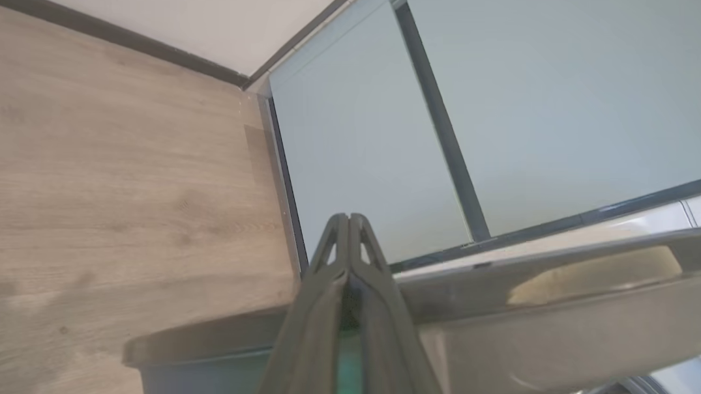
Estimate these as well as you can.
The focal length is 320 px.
[request] For this image, determine the depth of the surface at <363, 43>. Use centimeters.
[reply] 66.9
[request] Which has more distance from the camera: the surface at <12, 75> or the surface at <572, 66>?
[reply] surface at <12, 75>
[request] Of the surface at <653, 213> and the surface at <188, 273>, which is a longer way from the camera?
[reply] surface at <188, 273>
[request] What's the depth of the surface at <494, 222> in this frame? Use centimeters.
[reply] 49.0
[request] Checking: how far is the surface at <490, 197> from my camera right now? Use centimeters.
[reply] 49.5
